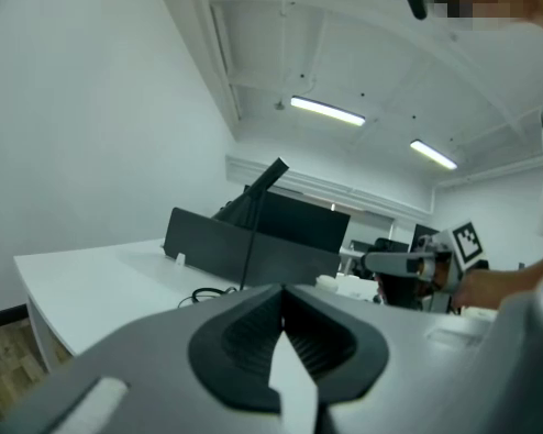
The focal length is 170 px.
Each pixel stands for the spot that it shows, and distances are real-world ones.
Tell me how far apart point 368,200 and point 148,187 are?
403.4 centimetres

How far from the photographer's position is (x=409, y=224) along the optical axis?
3.735 m

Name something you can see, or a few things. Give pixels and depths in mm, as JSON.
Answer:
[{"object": "lamp", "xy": [253, 233], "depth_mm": 487}]

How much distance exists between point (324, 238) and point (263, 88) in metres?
2.854

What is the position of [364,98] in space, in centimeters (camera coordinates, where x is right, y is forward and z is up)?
(163.7, 226.8, 209.7)

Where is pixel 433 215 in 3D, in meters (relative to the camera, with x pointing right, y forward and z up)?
(4.241, 3.259, -0.036)

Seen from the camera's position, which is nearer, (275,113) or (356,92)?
(356,92)

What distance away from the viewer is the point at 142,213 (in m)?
1.530

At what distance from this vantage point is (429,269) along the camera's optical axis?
0.171m

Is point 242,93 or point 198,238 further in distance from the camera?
point 242,93

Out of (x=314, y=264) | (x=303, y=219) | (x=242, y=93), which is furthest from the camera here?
(x=242, y=93)

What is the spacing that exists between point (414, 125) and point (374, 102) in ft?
3.332

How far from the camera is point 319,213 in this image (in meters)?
0.894

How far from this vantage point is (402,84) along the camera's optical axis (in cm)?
164.1

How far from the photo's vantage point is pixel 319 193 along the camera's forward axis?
12.188 feet

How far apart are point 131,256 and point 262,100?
11.877 ft

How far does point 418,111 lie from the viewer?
1979 millimetres

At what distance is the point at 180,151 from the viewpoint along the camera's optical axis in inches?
72.28
